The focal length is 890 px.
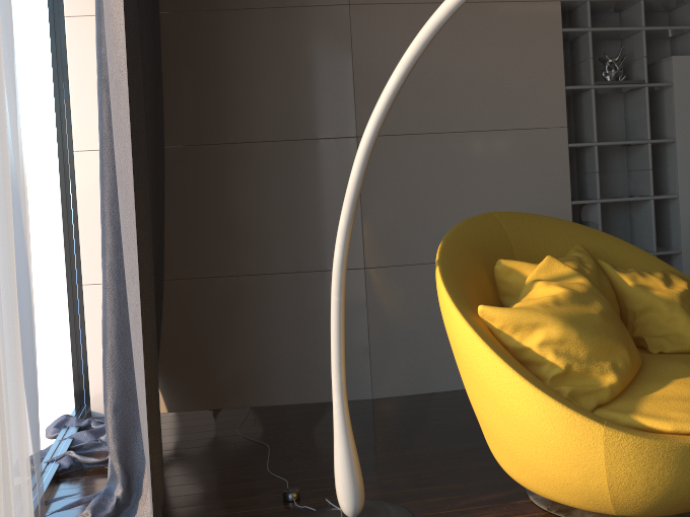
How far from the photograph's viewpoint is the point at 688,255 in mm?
4872

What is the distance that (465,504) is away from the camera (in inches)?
125

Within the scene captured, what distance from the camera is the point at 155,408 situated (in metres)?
3.14

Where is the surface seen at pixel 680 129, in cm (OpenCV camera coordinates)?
(189, -73, 481)

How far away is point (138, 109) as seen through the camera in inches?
123

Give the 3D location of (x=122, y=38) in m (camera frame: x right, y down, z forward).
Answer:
(-0.67, -0.67, 2.81)

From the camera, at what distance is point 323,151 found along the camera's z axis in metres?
4.75

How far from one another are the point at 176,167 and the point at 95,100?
533 millimetres

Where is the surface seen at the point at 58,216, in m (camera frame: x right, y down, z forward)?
(-1.35, -0.21, 4.55)

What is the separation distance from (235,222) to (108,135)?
5.51ft

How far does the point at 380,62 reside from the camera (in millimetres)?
4699

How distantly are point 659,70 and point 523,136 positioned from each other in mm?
989

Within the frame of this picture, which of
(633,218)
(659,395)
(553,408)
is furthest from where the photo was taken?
(633,218)

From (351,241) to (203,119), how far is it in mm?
1000

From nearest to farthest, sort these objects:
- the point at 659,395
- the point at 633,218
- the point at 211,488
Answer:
the point at 659,395
the point at 211,488
the point at 633,218

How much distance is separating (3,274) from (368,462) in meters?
1.63

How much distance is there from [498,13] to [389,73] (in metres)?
0.69

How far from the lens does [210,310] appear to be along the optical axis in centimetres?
489

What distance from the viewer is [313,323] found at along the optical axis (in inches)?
190

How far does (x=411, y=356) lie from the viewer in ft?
15.8

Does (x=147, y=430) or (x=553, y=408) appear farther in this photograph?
(x=147, y=430)

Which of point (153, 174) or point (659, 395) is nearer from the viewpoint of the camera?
point (659, 395)

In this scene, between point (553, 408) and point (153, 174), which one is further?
point (153, 174)
